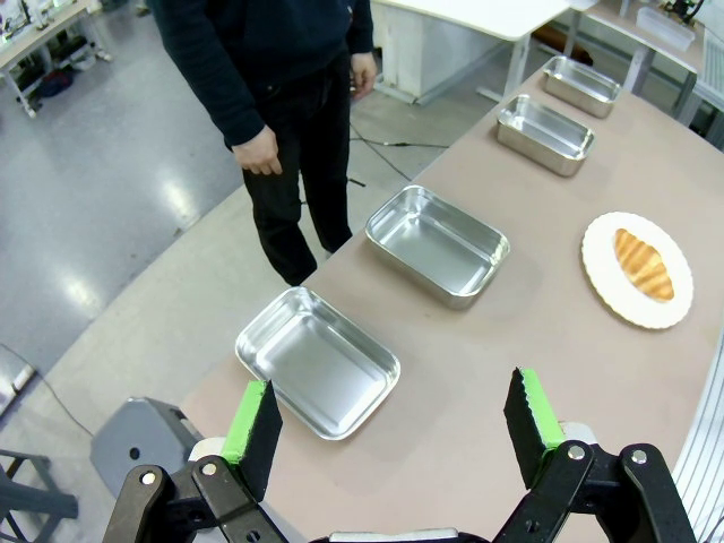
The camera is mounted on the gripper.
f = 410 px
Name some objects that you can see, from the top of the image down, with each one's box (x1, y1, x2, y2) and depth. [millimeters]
1. white table: [566, 0, 704, 104], 1274 mm
2. clear plastic container: [637, 7, 696, 51], 1164 mm
3. silver metal tray: [544, 57, 621, 119], 844 mm
4. white table: [182, 71, 724, 541], 459 mm
5. silver metal tray: [498, 95, 595, 176], 734 mm
6. silver metal tray: [367, 186, 510, 309], 605 mm
7. white plate: [581, 212, 693, 329], 573 mm
8. croissant: [615, 229, 674, 302], 539 mm
9. silver metal tray: [235, 287, 400, 440], 523 mm
10. gray plastic stool: [90, 398, 201, 498], 905 mm

